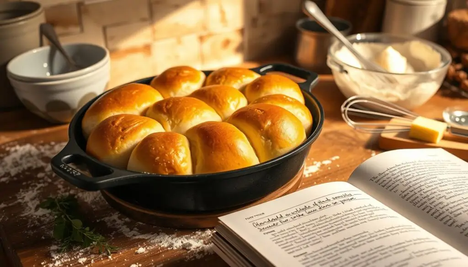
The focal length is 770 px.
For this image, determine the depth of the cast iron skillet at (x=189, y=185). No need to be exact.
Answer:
35 inches
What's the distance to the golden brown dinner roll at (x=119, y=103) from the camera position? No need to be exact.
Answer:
39 inches
